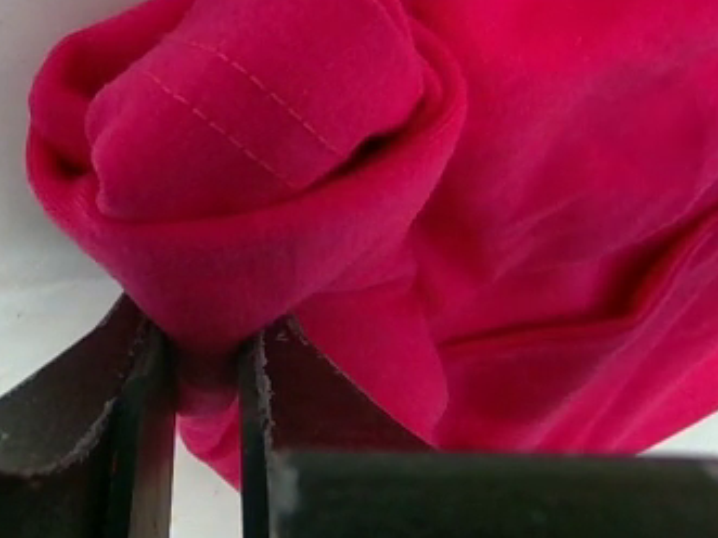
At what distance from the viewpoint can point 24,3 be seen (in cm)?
10.6

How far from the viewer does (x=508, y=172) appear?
0.510 feet

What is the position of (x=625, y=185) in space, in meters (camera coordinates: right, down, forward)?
(0.052, -0.017, 0.175)

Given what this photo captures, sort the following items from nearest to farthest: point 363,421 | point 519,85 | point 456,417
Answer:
point 363,421
point 519,85
point 456,417

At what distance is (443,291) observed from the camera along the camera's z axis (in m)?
0.182

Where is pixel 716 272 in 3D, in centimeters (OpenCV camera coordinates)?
(8.9, 0.0, 22.7)

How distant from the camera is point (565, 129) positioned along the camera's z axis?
15.8cm

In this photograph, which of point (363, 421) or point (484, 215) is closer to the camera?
point (363, 421)

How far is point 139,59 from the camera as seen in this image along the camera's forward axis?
113 mm

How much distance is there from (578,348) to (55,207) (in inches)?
5.52

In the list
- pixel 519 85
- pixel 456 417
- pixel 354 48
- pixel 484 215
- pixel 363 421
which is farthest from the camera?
pixel 456 417

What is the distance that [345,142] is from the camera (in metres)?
0.108

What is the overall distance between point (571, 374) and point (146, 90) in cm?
14.9

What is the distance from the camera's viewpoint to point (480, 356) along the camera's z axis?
20.7 centimetres

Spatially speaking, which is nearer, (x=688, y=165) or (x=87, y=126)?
(x=87, y=126)

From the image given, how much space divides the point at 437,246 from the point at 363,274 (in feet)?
0.063

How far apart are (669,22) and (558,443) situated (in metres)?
0.136

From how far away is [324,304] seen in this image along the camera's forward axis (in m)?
0.161

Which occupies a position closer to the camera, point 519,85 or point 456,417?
point 519,85

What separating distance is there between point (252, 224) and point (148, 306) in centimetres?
1.9

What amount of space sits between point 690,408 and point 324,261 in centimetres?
19.9

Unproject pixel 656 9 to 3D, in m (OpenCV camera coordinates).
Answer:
(0.051, -0.045, 0.149)

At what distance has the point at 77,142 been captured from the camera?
113 mm
